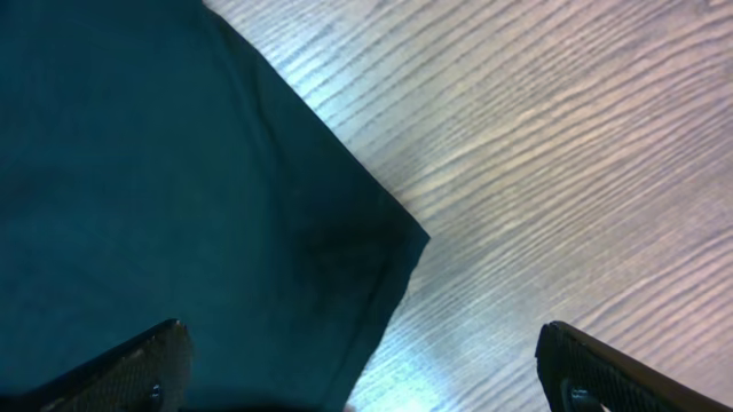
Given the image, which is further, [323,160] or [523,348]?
[523,348]

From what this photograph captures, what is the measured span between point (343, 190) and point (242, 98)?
9.2 cm

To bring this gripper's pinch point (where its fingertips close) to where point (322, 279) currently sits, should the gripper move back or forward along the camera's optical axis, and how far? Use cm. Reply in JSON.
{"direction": "forward", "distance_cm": 17.6}

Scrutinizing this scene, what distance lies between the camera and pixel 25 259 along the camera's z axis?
252 millimetres

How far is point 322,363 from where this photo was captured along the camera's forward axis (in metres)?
0.28

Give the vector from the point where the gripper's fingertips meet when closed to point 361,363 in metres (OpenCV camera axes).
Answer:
(-0.001, 0.086, 0.186)

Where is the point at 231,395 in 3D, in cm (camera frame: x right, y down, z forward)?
(-9.8, 14.3, 27.6)

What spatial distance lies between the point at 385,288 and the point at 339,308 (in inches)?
1.45

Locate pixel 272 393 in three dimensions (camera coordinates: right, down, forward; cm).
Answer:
(-6.9, 14.2, 27.8)

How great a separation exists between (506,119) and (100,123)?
0.28m

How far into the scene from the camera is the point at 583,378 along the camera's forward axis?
77mm

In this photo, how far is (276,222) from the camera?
0.862ft

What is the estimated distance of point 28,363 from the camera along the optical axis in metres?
0.26

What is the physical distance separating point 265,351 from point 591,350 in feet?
0.81

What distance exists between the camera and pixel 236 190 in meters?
0.26

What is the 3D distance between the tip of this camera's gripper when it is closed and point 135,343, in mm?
51

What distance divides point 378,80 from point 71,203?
225mm

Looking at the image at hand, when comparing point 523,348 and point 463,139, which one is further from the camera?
point 523,348

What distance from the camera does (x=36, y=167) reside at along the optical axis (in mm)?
246

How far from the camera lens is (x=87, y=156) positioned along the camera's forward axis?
24.8cm

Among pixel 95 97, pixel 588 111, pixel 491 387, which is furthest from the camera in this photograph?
pixel 491 387

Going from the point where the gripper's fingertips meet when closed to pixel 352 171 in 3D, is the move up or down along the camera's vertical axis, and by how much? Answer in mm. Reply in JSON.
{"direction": "up", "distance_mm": 58}

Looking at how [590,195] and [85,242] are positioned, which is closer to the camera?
[85,242]

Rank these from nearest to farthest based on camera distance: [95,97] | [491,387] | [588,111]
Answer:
[95,97], [588,111], [491,387]

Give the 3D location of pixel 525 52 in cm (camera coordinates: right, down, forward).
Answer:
(11.5, -10.8, 26.1)

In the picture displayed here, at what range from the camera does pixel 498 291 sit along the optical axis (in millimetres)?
282

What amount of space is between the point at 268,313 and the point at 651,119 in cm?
31.8
